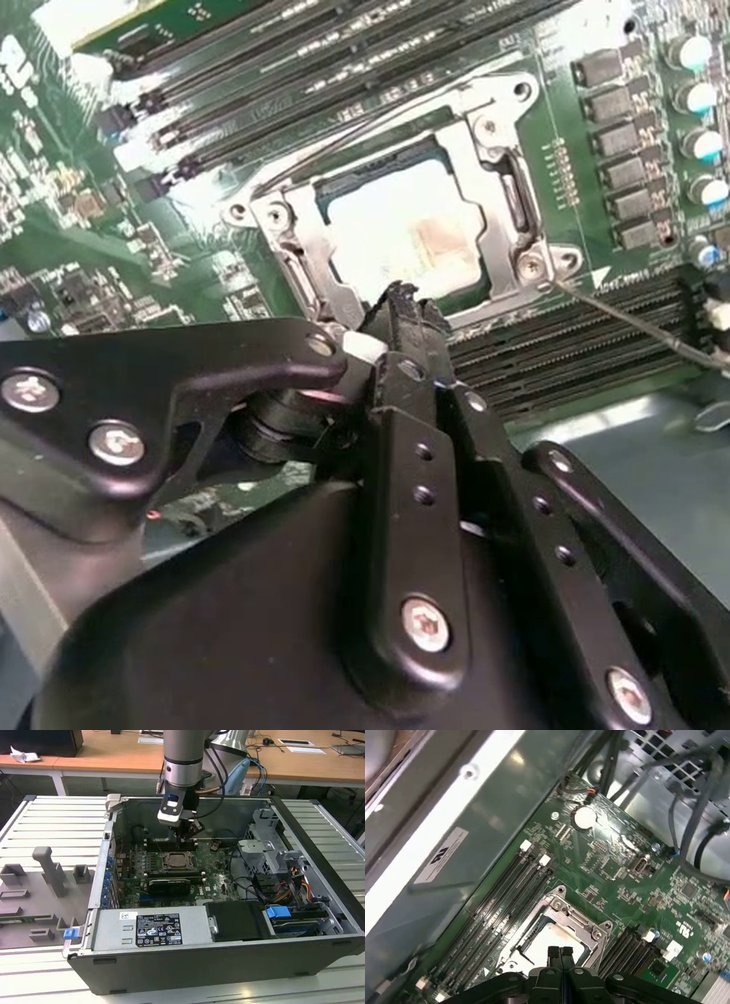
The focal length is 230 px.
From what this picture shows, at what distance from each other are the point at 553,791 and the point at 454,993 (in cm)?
20.5

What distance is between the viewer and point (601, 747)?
229mm

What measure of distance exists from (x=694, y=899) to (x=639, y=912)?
5.5cm

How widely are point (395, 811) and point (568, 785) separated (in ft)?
0.574

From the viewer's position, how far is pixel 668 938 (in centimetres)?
21.6

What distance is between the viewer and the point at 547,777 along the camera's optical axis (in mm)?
173

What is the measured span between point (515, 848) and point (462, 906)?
72 mm

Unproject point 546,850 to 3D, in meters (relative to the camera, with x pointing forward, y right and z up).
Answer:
(0.210, 0.000, 0.017)

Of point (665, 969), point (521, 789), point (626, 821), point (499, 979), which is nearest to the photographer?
point (499, 979)

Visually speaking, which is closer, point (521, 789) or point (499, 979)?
point (499, 979)

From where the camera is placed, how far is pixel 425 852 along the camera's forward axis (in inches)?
2.45

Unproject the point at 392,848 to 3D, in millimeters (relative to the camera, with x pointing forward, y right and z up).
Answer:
(61, -42, 6)

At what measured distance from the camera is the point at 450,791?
6.2cm

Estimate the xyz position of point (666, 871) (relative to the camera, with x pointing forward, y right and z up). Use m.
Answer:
(0.216, 0.116, -0.002)

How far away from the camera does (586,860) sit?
0.213 meters

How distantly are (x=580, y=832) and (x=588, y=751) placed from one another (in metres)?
0.086

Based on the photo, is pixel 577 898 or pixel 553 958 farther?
pixel 577 898

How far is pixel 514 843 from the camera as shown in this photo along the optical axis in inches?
8.25

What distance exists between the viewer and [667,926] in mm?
216

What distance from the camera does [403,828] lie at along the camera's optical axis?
0.200 feet

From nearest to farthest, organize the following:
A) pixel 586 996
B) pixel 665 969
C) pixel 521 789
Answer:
1. pixel 586 996
2. pixel 521 789
3. pixel 665 969

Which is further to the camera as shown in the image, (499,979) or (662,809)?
(662,809)

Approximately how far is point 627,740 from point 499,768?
206 mm
